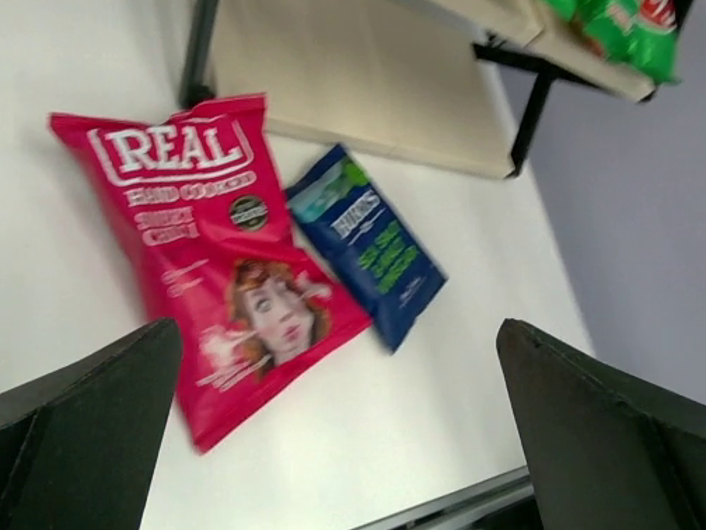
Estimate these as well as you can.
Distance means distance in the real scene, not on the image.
Point 514,390 and point 294,292 are 0.339 m apart.
The z-distance from the camera to point 223,463 is 0.416 m.
The distance between the lens and point 624,419 is 0.086 m.
Of point 294,292 and point 478,98, the camera is closer to point 294,292.
In camera coordinates, point 285,484 has a depth of 0.440 m.
